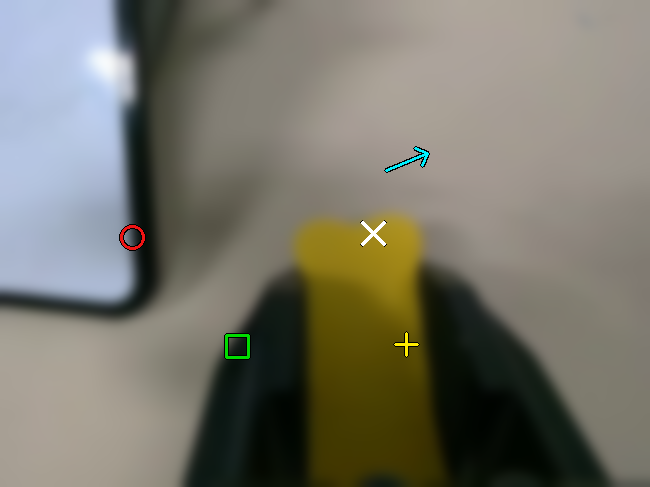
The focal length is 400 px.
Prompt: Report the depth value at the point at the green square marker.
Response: 6.9 cm

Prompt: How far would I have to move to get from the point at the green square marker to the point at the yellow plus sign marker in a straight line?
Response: 3.7 cm

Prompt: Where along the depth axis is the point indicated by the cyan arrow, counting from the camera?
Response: 12.5 cm

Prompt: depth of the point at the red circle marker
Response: 11.0 cm

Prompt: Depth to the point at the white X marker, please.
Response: 9.6 cm

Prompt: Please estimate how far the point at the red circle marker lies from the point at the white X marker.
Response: 6.6 cm

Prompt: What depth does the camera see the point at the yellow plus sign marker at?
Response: 8.6 cm

